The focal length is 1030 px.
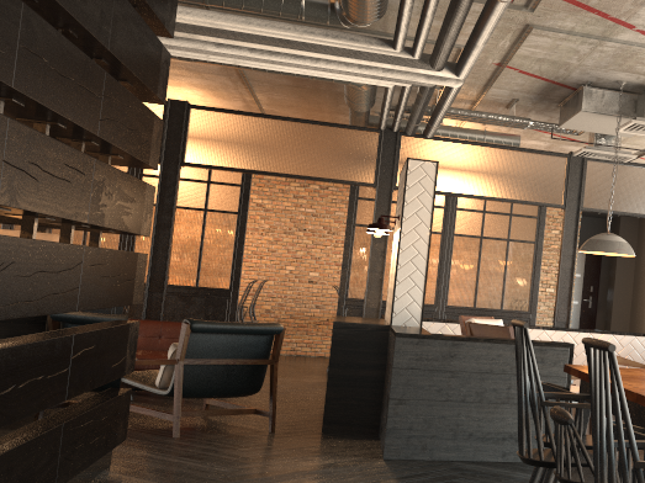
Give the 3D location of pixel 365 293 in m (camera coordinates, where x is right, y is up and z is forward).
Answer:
(0.42, -0.54, 11.22)

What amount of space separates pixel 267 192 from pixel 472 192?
532 centimetres

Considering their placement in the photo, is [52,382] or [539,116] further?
[539,116]

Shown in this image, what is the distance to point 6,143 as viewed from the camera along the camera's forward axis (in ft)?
13.3

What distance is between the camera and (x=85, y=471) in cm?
604

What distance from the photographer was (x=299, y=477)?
250 inches

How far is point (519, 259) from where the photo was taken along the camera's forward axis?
1228 cm

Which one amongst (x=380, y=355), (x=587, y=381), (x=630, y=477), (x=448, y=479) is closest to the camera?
(x=630, y=477)

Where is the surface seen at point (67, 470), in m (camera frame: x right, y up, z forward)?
(-1.05, -1.02, 5.38)

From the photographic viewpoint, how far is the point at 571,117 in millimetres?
9727

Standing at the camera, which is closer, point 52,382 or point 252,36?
point 52,382

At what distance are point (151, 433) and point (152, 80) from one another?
2731 mm

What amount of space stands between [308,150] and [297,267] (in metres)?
4.92

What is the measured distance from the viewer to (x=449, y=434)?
7.03m

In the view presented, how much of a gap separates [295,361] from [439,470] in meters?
8.30

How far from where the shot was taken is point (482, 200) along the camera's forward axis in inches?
485

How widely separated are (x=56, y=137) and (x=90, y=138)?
207 millimetres

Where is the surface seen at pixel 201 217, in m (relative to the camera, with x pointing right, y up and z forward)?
(-1.18, 0.25, 12.39)

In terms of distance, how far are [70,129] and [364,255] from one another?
7375mm

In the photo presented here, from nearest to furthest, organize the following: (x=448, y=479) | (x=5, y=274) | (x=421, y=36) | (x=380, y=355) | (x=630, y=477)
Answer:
1. (x=630, y=477)
2. (x=5, y=274)
3. (x=448, y=479)
4. (x=421, y=36)
5. (x=380, y=355)

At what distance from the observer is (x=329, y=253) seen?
1606 cm

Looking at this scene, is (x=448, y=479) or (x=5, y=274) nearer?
(x=5, y=274)

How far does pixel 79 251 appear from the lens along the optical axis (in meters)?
5.16
